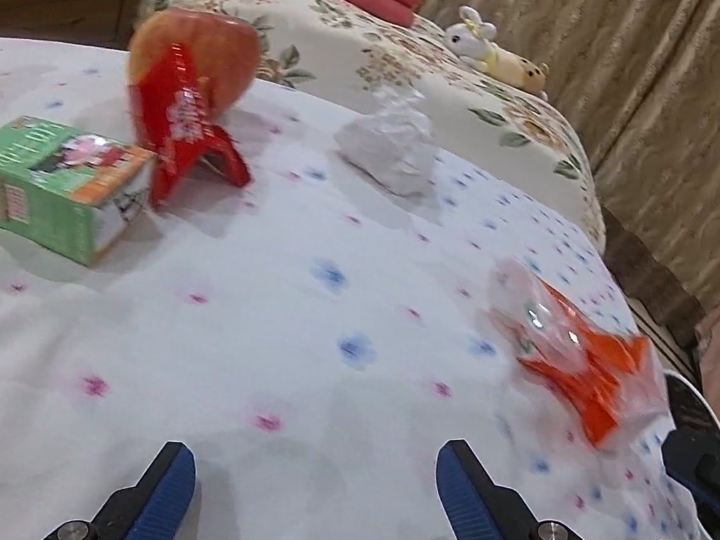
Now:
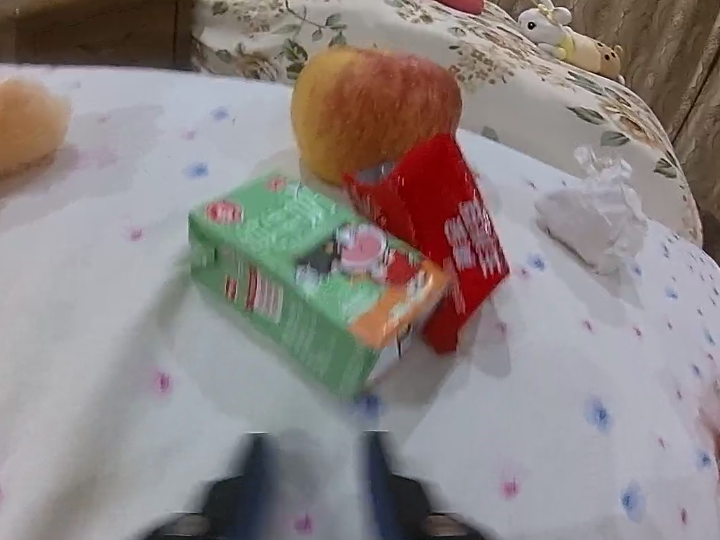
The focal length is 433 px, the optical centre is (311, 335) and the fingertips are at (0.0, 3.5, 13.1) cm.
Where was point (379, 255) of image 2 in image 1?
[97, 150]
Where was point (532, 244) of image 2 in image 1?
[318, 163]
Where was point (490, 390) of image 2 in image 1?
[206, 240]
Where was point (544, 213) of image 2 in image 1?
[342, 143]
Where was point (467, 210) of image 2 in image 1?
[180, 95]
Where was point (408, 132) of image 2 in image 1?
[194, 65]
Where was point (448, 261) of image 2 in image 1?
[168, 133]
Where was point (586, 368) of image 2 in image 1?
[331, 243]
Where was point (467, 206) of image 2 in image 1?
[180, 92]
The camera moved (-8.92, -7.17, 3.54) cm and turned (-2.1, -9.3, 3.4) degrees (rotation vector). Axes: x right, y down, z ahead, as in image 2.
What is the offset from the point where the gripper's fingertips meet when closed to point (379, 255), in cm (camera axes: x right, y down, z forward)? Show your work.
Match in image 1: (97, 150)
Lens distortion: too large to triangulate
Estimated depth ≈ 14.5 cm
Right of the camera = (x - centre x) · depth / focal length = (379 - 311) · 14.5 / 433 = 2.3 cm
Down from the camera = (y - centre y) · depth / focal length = (255 - 335) · 14.5 / 433 = -2.7 cm
Offset = (right, down, depth) - fingertips = (2.3, -2.7, 14.5) - (0.0, 3.5, 13.1) = (2.3, -6.2, 1.4) cm
Between the fingers? no
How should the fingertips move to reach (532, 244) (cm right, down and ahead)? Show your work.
Match in image 1: (318, 163)
Lens distortion: too large to triangulate
Estimated depth ≈ 22.9 cm
Right of the camera ≈ 13.1 cm
Down from the camera ≈ -5.4 cm
Offset = (right, down, depth) - fingertips = (13.1, -5.4, 22.9) - (0.0, 3.5, 13.1) = (13.1, -8.9, 9.8) cm
Between the fingers? no
